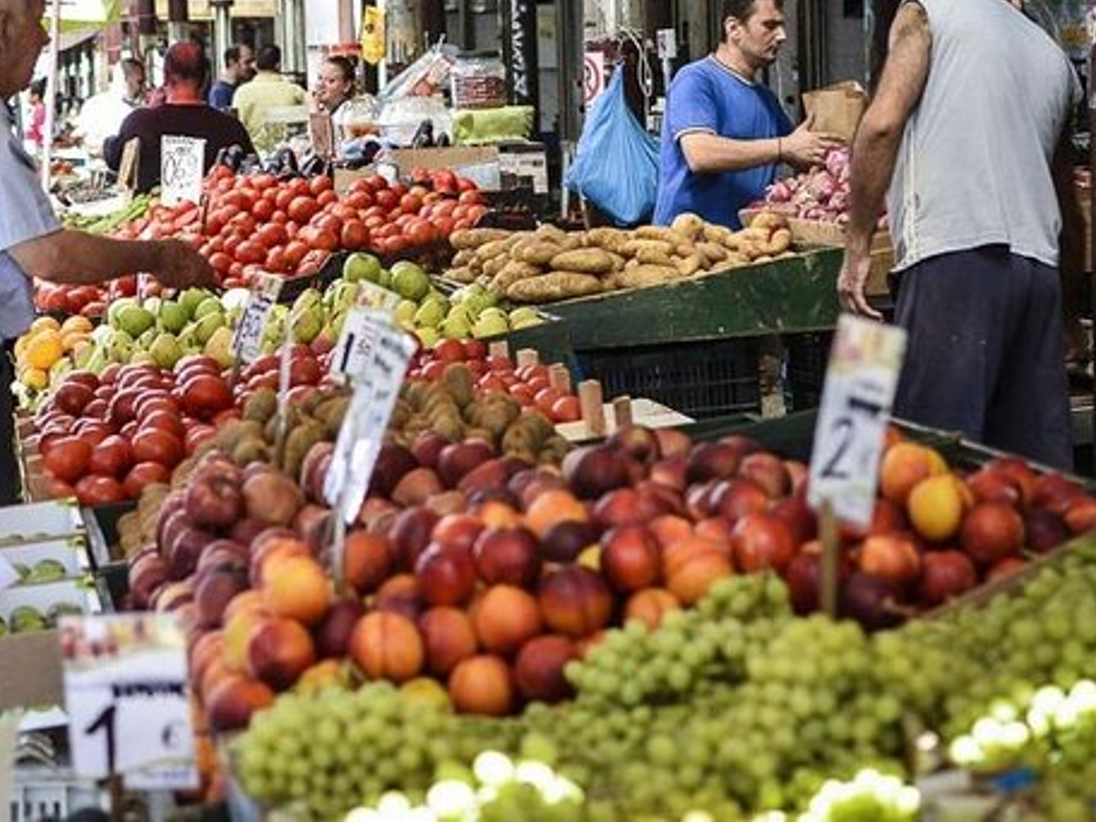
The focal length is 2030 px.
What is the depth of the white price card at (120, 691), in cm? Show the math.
Opposite edges: (128, 613), (128, 789)
Real span: about 19.6 cm
Span in the image = 789 - 613 = 176 px
Distance = focal length * real span / span in the image = 2030 * 19.6 / 176 = 226.1 cm
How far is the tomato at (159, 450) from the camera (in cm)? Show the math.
Opposite edges: (131, 448), (182, 448)
Real span: about 11.3 cm
Span in the image = 182 - 131 = 51 px
Distance = focal length * real span / span in the image = 2030 * 11.3 / 51 = 449.8 cm
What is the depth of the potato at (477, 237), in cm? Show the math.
Opposite edges: (449, 242), (514, 233)
Real span: about 23.7 cm
Span in the image = sqrt((514 - 449)^2 + (242 - 233)^2) = 66 px
Distance = focal length * real span / span in the image = 2030 * 23.7 / 66 = 729.0 cm
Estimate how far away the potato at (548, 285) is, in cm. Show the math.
Opposite edges: (504, 296), (600, 280)
Real span: about 30.9 cm
Span in the image = sqrt((600 - 504)^2 + (296 - 280)^2) = 97 px
Distance = focal length * real span / span in the image = 2030 * 30.9 / 97 = 646.7 cm
